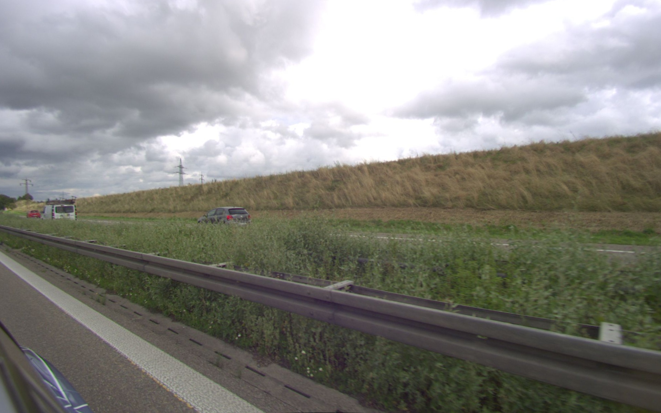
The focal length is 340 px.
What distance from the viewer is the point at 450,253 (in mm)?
3925

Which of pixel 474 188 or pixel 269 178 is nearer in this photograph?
pixel 474 188

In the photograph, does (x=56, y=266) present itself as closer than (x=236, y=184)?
Yes

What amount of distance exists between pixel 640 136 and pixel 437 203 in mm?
12521

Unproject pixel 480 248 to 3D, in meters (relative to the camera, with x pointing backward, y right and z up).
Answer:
(-3.70, 1.67, -0.45)

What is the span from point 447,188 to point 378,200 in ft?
16.7

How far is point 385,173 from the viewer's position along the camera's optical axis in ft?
96.3

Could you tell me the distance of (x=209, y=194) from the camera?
157 ft

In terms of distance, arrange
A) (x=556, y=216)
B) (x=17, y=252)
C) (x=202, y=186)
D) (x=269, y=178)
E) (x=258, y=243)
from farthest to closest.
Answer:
1. (x=202, y=186)
2. (x=269, y=178)
3. (x=556, y=216)
4. (x=17, y=252)
5. (x=258, y=243)

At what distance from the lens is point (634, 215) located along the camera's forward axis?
16.1 meters

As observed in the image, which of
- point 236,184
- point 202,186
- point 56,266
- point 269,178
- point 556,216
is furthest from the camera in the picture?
point 202,186

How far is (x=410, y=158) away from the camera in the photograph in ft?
100

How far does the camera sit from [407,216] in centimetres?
2340

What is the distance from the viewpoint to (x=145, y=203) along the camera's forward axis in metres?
59.8

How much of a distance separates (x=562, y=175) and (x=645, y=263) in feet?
68.0

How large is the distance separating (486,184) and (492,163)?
9.57ft

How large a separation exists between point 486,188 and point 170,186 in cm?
5774

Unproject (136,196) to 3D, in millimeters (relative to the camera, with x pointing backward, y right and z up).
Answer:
(-69942, -38524, 1726)

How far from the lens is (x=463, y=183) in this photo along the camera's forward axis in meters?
23.6

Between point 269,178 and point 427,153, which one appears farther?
point 269,178

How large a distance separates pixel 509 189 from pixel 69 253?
21.6 meters

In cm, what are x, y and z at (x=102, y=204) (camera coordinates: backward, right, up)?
(-7914, -5139, 7)

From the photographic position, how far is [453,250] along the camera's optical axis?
12.9ft
